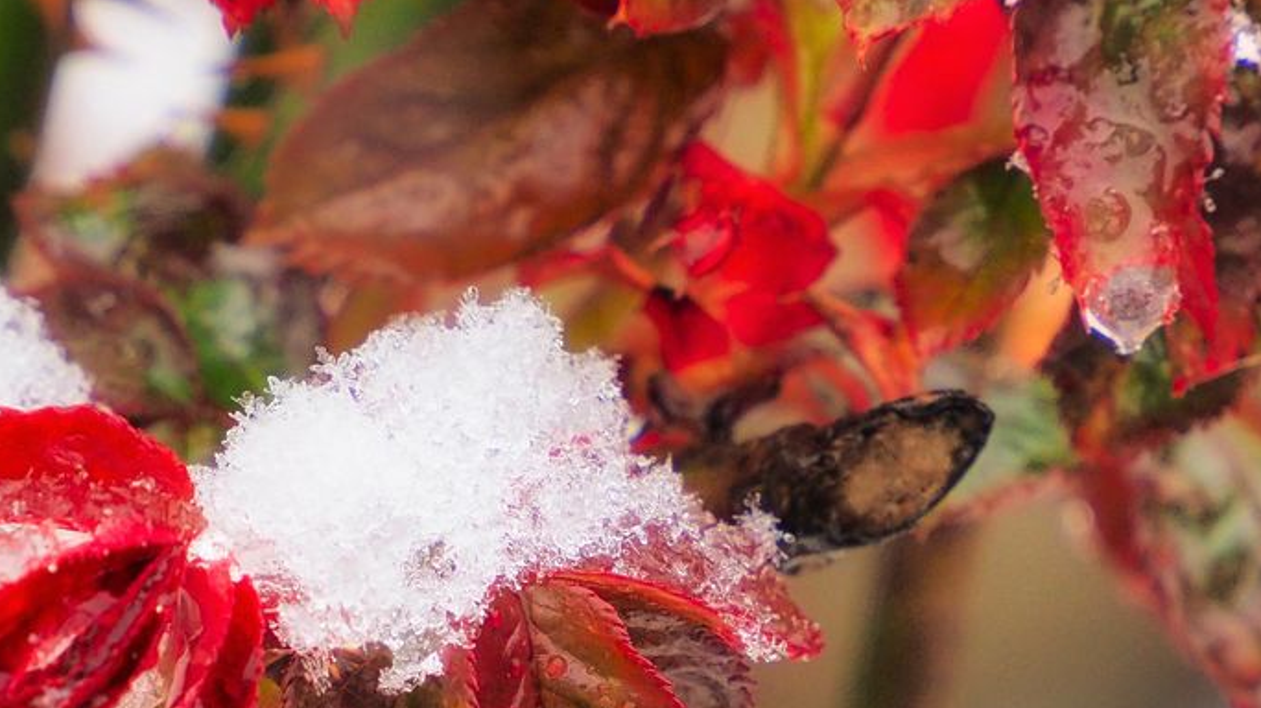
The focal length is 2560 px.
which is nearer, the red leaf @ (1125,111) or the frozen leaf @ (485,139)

red leaf

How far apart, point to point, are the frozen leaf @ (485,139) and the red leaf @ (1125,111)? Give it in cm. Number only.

4.8

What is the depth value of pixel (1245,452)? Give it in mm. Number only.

222

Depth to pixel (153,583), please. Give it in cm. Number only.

15.7

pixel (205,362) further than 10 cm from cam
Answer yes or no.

yes

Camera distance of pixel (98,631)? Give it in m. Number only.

0.155

